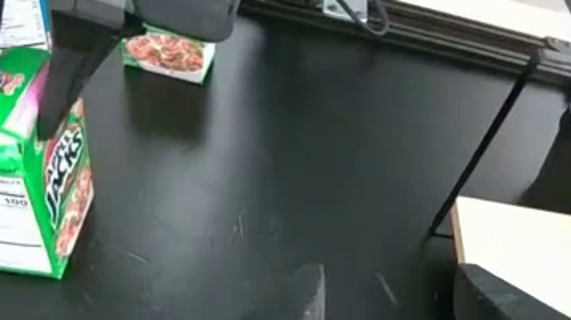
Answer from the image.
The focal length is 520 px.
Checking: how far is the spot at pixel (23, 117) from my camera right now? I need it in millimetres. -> Looks like 272 millimetres.
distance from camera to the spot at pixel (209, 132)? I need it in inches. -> I'd estimate 18.2 inches.
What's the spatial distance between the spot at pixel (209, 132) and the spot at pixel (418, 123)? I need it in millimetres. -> About 207 millimetres.
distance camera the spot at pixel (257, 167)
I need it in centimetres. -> Estimated at 44.4 centimetres.
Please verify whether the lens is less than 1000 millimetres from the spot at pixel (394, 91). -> Yes
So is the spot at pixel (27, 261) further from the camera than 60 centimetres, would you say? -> No
